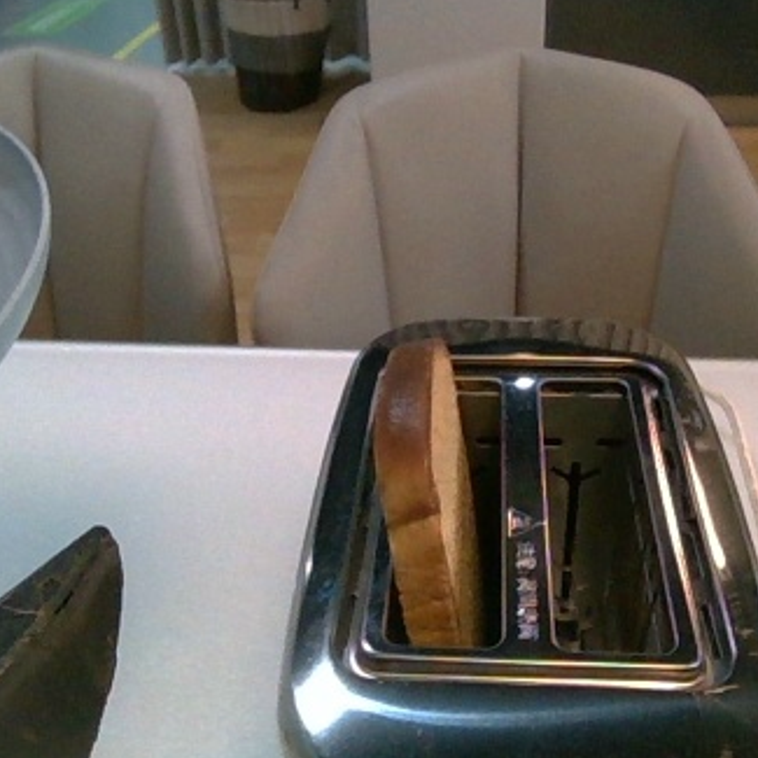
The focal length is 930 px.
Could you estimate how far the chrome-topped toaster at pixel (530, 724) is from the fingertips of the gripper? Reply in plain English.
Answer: It's 171 millimetres.
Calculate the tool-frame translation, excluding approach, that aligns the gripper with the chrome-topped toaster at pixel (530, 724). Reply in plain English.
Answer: Go 21 millimetres to the right and 143 millimetres down.
